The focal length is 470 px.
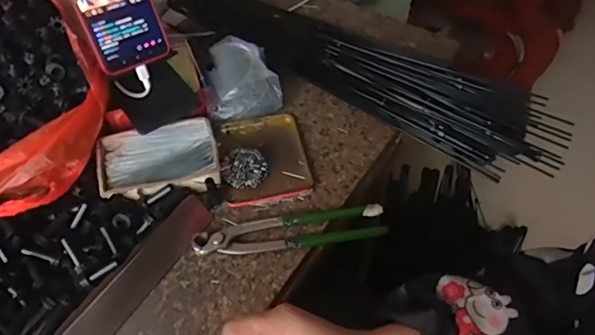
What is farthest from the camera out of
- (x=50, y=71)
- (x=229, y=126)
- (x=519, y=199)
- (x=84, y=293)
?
(x=519, y=199)

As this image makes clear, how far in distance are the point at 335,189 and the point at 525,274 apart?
22.5cm

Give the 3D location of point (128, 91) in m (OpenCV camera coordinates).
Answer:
(-0.195, -0.087, 0.540)

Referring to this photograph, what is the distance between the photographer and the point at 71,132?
1.536 feet

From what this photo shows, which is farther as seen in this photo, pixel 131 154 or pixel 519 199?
pixel 519 199

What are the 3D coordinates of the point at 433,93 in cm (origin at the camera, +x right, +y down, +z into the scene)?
(17.2, -9.3, 58.9)

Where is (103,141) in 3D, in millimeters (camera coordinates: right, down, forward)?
(-222, -30, 534)

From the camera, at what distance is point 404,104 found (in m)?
0.588

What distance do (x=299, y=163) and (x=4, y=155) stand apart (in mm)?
301

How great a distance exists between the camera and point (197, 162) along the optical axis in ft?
1.756

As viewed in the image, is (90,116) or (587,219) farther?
(587,219)

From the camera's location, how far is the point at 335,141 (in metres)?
0.576

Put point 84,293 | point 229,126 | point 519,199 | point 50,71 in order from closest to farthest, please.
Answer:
point 84,293 < point 50,71 < point 229,126 < point 519,199

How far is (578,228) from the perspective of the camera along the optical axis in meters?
1.414

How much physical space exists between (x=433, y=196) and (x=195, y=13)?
2.761ft

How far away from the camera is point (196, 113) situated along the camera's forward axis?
553mm

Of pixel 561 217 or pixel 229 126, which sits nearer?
pixel 229 126

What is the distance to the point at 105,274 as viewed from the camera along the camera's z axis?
0.458 m

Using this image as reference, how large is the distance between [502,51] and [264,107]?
112.9 centimetres

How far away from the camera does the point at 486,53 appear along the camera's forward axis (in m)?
1.460

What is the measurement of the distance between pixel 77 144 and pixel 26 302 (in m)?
0.156

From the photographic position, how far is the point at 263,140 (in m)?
0.566
